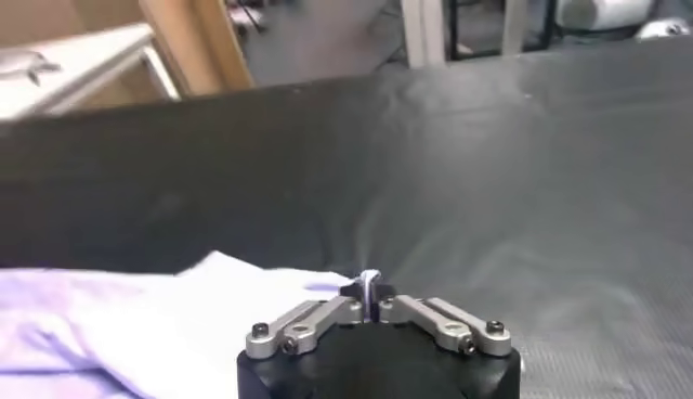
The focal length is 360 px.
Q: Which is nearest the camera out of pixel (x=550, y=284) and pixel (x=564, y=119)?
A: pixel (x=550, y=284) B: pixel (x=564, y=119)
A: A: pixel (x=550, y=284)
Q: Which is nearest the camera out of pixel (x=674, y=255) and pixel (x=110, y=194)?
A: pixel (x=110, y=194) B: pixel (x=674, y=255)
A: B: pixel (x=674, y=255)
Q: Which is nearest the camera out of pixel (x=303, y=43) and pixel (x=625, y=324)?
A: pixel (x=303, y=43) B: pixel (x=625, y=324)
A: B: pixel (x=625, y=324)
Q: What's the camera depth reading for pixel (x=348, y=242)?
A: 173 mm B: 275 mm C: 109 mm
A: B: 275 mm
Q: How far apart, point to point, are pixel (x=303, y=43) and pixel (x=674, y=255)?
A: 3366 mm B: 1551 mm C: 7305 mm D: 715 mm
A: A: 3366 mm
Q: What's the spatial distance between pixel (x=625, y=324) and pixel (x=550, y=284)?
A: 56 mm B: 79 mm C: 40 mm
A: C: 40 mm
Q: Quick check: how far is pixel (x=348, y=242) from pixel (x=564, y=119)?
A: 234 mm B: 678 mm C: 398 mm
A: A: 234 mm
